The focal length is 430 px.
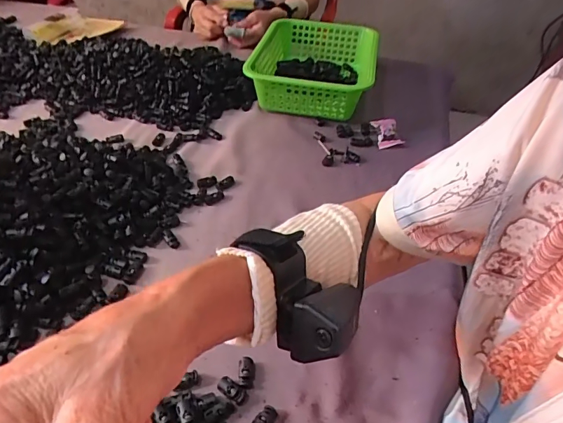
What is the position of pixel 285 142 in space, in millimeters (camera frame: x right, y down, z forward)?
(6, -115, 708)

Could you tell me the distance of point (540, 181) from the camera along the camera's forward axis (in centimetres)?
24.2

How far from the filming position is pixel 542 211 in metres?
0.251

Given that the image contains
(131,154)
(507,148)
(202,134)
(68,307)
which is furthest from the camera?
(202,134)

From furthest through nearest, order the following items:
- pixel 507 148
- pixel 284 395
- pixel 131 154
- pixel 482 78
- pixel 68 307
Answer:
pixel 482 78, pixel 131 154, pixel 68 307, pixel 284 395, pixel 507 148

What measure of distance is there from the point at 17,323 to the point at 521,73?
178.5 cm

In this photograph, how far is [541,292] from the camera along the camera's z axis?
0.818 feet

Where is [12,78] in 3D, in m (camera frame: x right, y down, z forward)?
(-0.502, -0.248, 0.795)

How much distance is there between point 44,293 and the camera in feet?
1.437

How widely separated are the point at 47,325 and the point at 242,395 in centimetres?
21.4

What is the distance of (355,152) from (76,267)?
0.436 metres

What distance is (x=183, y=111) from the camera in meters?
0.739

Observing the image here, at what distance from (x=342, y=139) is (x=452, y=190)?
0.455m

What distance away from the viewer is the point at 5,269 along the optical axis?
0.436 metres

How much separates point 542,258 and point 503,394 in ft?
0.351

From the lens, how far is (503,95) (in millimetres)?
1631

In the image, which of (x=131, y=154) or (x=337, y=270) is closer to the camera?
(x=337, y=270)

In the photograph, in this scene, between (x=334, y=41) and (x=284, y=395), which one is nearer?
(x=284, y=395)

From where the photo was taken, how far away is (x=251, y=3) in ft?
3.768

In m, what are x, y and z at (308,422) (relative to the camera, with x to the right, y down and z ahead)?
(0.024, 0.187, 0.376)

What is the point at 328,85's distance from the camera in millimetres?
694

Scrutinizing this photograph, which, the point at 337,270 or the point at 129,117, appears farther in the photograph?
the point at 129,117

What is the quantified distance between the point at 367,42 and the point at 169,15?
1.971ft
